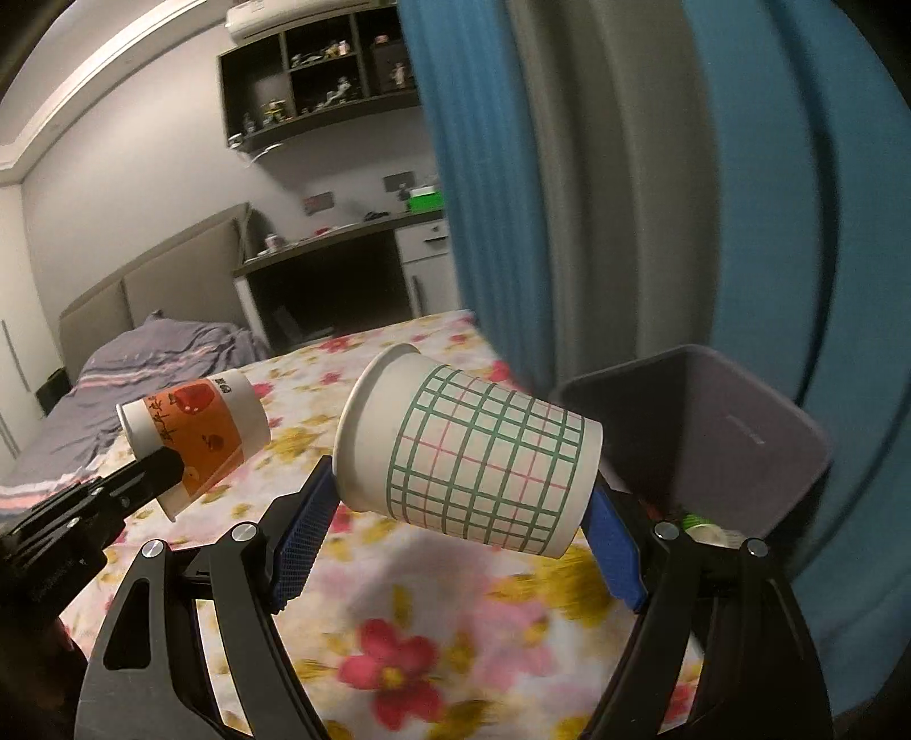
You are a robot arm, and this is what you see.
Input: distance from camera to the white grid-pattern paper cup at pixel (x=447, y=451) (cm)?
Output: It's about 9.8 centimetres away.
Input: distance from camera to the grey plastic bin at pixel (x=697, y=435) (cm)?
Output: It's about 38.3 centimetres away.
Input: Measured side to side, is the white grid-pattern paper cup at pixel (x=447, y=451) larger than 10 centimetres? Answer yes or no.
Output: No
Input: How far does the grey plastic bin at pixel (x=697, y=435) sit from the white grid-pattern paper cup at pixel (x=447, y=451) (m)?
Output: Best guess: 0.438 metres.
